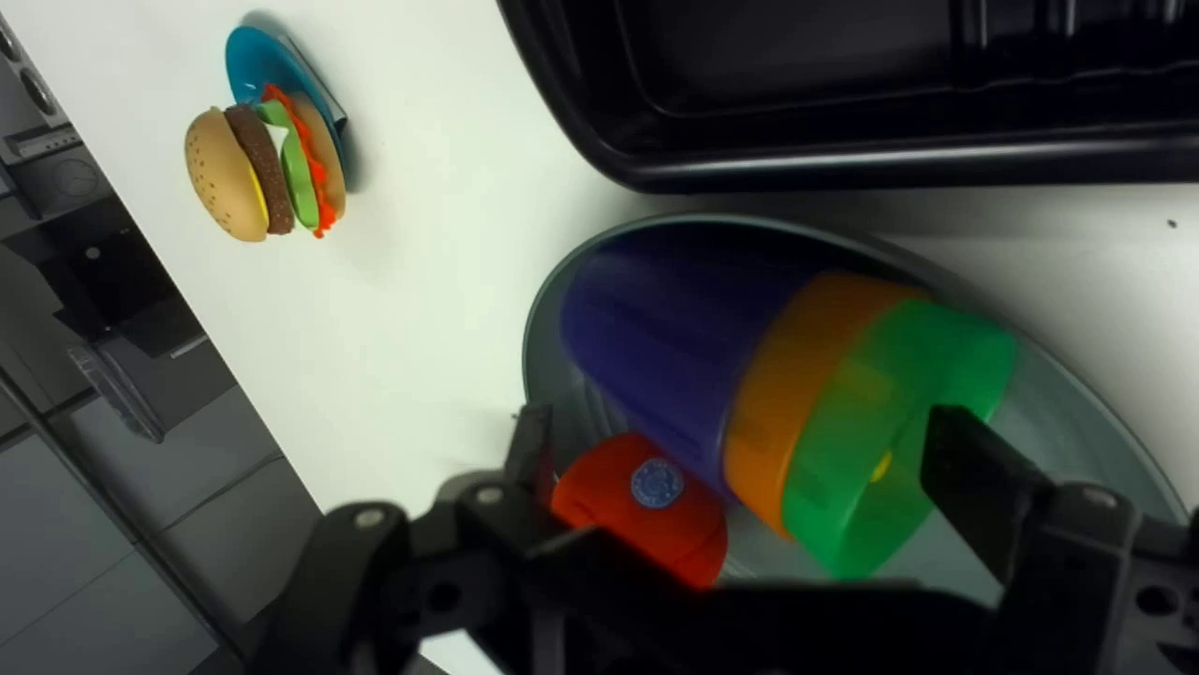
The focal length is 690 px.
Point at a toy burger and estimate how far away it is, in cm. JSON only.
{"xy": [267, 163], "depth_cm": 33.9}
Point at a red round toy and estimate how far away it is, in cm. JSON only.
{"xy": [637, 510], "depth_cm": 28.8}
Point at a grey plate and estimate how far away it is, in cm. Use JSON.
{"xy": [1077, 450], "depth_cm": 19.0}
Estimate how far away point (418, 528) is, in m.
0.115
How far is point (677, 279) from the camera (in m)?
0.211
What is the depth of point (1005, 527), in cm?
12.8
